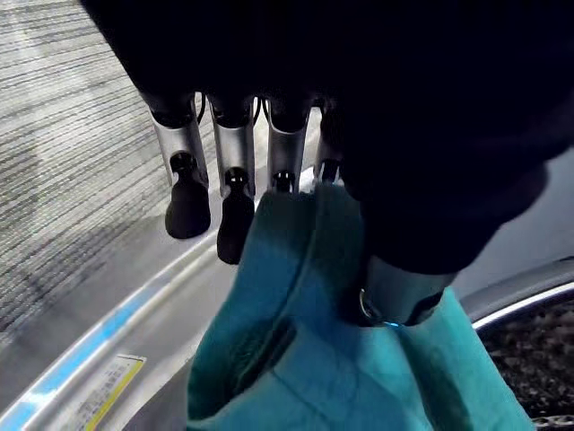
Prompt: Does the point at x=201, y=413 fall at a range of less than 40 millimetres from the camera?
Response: Nope.

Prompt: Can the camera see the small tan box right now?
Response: Nope.

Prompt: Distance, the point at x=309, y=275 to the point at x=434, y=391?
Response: About 48 millimetres.

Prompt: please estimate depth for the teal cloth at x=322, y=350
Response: That's 75 millimetres.

